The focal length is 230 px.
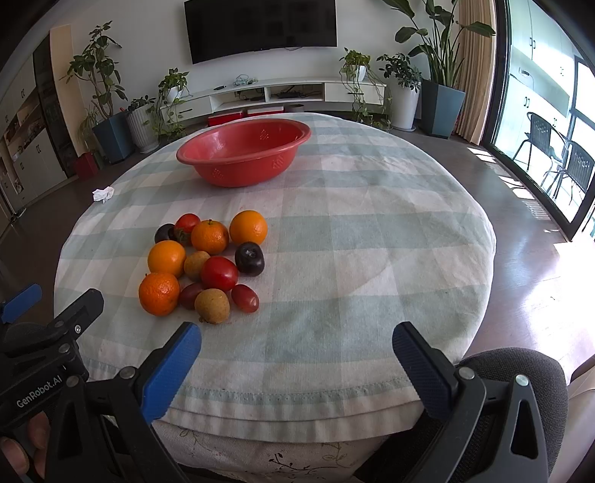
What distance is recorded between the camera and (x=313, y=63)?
1728mm

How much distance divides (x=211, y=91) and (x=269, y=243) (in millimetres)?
2186

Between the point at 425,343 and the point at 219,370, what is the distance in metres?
0.132

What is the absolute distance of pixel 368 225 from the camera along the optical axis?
241mm

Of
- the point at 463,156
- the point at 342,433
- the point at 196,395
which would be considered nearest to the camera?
the point at 342,433

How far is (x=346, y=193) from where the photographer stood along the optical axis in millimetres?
282

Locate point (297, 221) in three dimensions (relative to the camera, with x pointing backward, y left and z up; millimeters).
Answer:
(-250, 0, 22)

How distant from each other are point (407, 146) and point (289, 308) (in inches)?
16.16

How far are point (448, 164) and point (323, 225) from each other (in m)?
1.678

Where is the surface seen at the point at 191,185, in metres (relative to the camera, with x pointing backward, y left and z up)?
(-0.327, 0.162, 0.088)

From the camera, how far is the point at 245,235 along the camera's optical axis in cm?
20.6

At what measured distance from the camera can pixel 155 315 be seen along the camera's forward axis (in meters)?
0.158

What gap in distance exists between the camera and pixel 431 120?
66.53 inches

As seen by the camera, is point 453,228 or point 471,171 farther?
point 471,171

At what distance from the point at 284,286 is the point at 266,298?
0.062ft

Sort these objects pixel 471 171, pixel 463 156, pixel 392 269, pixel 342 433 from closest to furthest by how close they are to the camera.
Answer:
pixel 342 433 < pixel 392 269 < pixel 471 171 < pixel 463 156

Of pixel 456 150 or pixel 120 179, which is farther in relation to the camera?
pixel 456 150

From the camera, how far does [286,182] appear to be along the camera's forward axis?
1.000 feet

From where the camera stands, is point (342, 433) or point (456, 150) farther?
point (456, 150)

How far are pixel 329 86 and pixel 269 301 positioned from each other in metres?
1.983

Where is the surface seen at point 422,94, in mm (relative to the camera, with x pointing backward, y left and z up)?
(-1631, -1162, 1406)

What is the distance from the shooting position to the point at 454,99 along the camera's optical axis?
4.738ft

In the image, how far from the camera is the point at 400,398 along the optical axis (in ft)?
0.368
